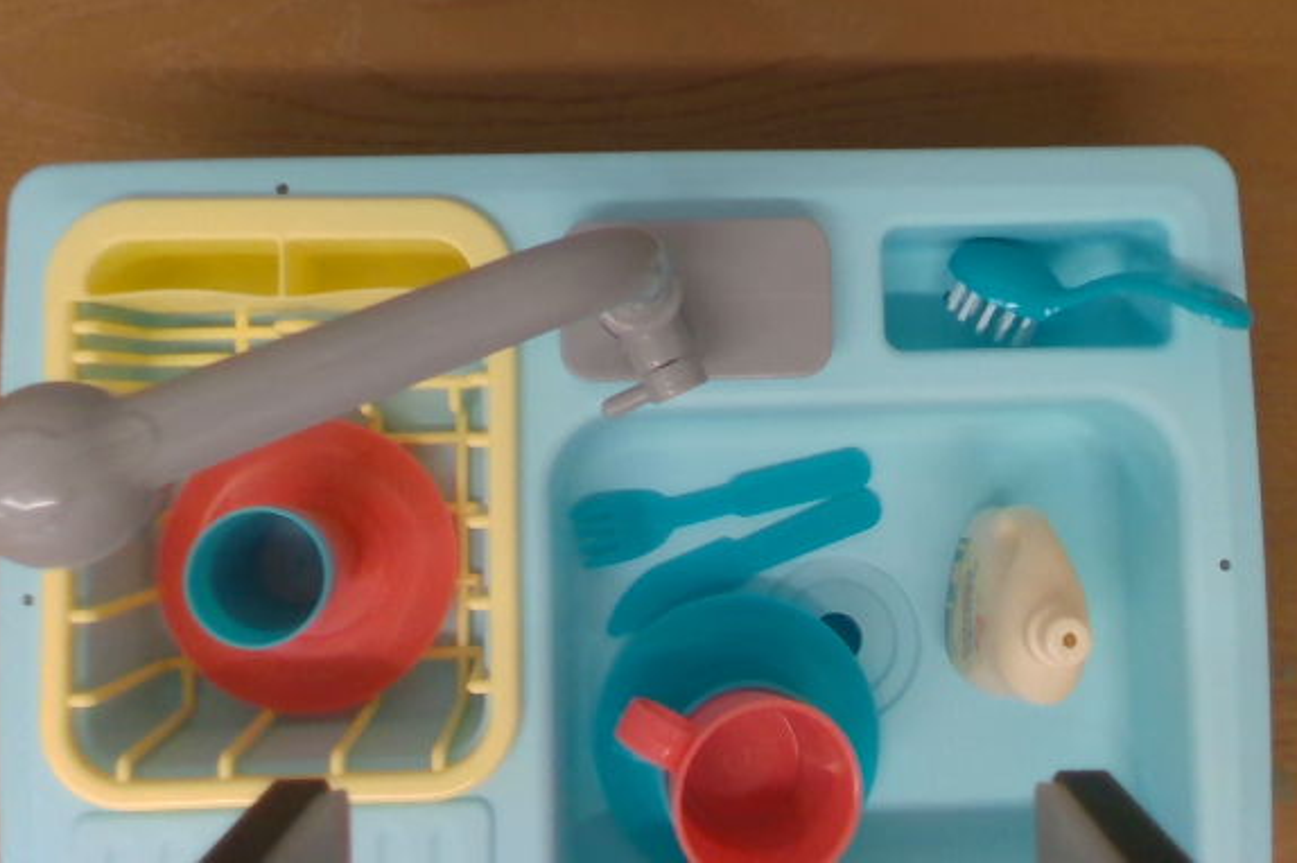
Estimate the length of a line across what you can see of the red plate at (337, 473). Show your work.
True size ≈ 9.6 cm
Opposite edges: (172, 629), (453, 520)
Size in the image = √((453 − 172)² + (629 − 520)²) = 301 px
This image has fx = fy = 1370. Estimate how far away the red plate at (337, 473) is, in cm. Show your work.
Distance = focal length × true size ÷ size in the image = 1370 × 9.6 ÷ 301 = 43.7 cm
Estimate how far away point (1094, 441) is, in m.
0.492
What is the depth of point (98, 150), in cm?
53.3
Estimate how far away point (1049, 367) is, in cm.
43.6
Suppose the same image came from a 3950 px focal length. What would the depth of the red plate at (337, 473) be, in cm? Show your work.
Distance = focal length × true size ÷ size in the image = 3950 × 9.6 ÷ 301 = 126.0 cm
